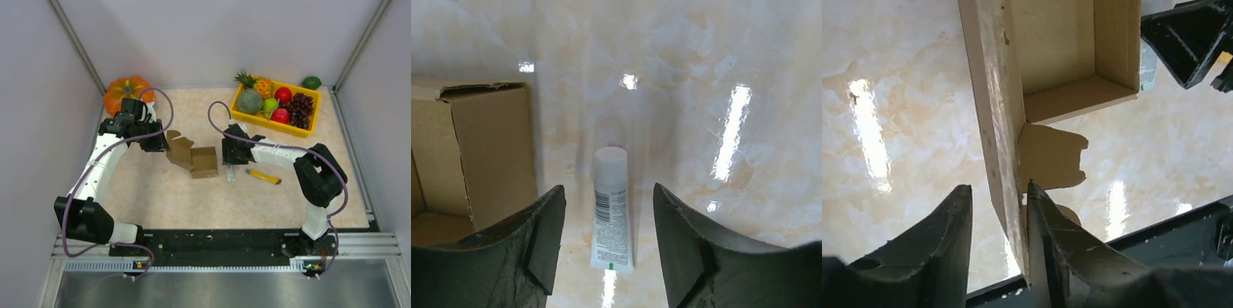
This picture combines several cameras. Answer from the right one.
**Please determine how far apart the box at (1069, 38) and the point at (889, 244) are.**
about 28.5cm

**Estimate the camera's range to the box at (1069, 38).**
about 33.5cm

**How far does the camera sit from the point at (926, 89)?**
about 30.3cm

